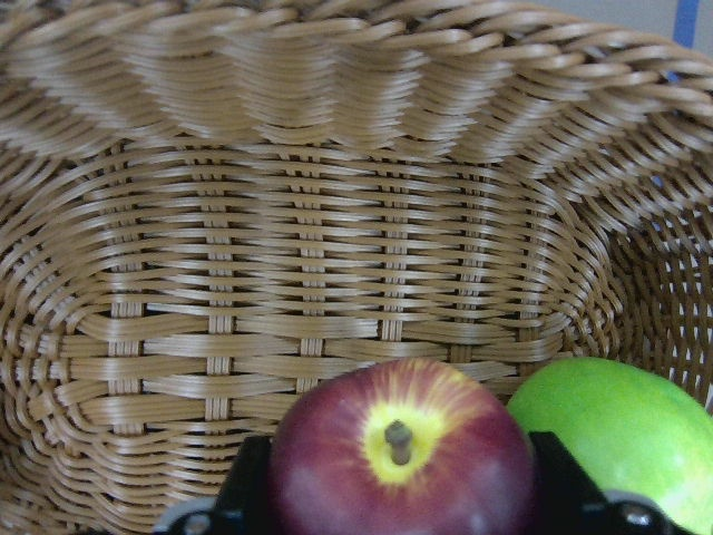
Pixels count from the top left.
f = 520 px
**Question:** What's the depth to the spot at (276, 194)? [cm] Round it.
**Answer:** 19

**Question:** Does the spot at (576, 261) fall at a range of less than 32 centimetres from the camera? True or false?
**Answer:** True

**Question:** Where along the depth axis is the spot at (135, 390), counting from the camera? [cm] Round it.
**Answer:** 19

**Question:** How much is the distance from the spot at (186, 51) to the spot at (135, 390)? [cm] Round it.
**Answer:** 12

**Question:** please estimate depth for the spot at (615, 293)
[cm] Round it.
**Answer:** 23

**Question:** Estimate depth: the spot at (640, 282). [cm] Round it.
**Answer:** 23

